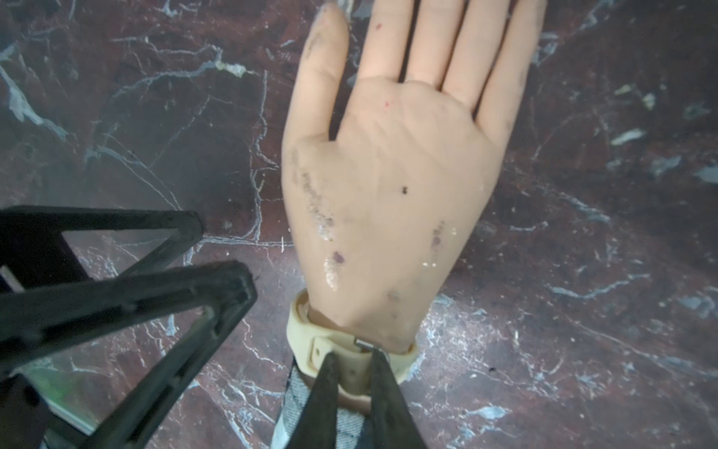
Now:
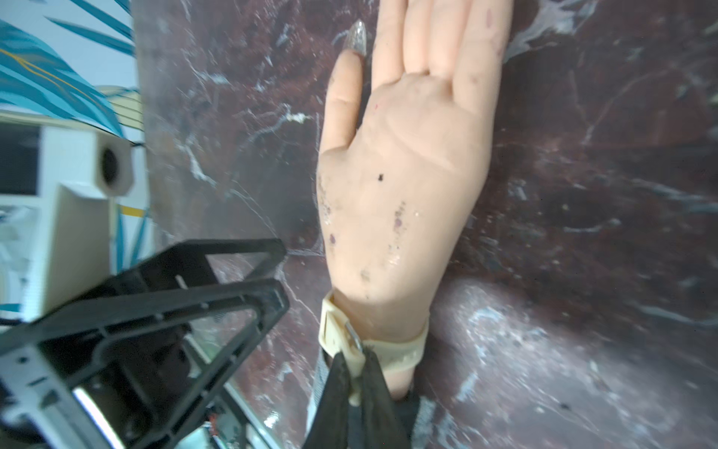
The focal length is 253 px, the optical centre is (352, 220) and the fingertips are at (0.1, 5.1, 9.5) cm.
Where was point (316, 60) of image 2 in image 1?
[269, 3]
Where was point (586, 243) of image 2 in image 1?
[524, 240]
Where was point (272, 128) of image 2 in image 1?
[188, 74]
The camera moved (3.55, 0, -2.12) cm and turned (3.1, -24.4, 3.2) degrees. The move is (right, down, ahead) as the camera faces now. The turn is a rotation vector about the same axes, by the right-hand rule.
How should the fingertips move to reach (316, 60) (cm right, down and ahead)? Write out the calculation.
In image 1: (269, 3)
Lens distortion: small
Corrected for the turn = (269, 3) rotated by (-3.1, 24.4, -3.2) degrees = (370, 37)
Shift in x = 370 - 316 = 54 px
Pixels from centre = 370 - 352 = 18 px
Depth = (focal length * move right - pixels from centre * move ahead) / shift = (253 * 3.55 - 18 * (-2.12)) / 54 = (898.15 - (-38.16)) / 54 = 936.31 / 54 = 17.3 cm
Right of the camera: about -2.5 cm
Down from the camera: about -10.2 cm
Offset = (right, down, depth) - fingertips = (-2.5, -10.2, 17.3) - (0.1, 5.1, 9.5) = (-2.6, -15.3, 7.8) cm
Between the fingers? no
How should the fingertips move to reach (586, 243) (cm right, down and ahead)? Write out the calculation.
In image 1: (524, 240)
Lens distortion: small
Corrected for the turn = (524, 240) rotated by (-3.1, 24.4, -3.2) degrees = (771, 250)
Shift in x = 771 - 586 = 185 px
Pixels from centre = 771 - 352 = 419 px
Depth = (focal length * move right - pixels from centre * move ahead) / shift = (253 * 3.55 - 419 * (-2.12)) / 185 = (898.15 - (-888.28)) / 185 = 1786.43 / 185 = 9.7 cm
Right of the camera = (x - centre x) * depth / focal length = (586 - 352) * 9.7 / 253 = 9.0 cm
Down from the camera = (y - centre y) * depth / focal length = (243 - 220) * 9.7 / 253 = 0.9 cm
Offset = (right, down, depth) - fingertips = (9.0, 0.9, 9.7) - (0.1, 5.1, 9.5) = (8.9, -4.2, 0.2) cm
Between the fingers? no
